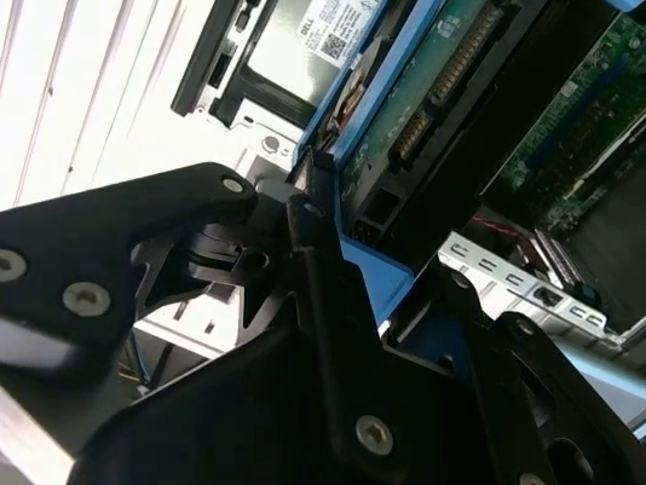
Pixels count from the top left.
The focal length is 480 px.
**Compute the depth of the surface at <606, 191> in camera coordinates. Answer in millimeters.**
Estimated at 434 millimeters.

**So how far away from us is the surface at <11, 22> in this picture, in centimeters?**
Somewhere near 39.9 centimeters.

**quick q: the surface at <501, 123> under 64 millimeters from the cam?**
No

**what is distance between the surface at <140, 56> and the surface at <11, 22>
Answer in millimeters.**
Best guess: 110 millimeters.

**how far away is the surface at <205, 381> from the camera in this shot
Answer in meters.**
It's roughly 0.069 meters from the lens.

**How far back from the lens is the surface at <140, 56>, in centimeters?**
Approximately 41.0 centimeters.

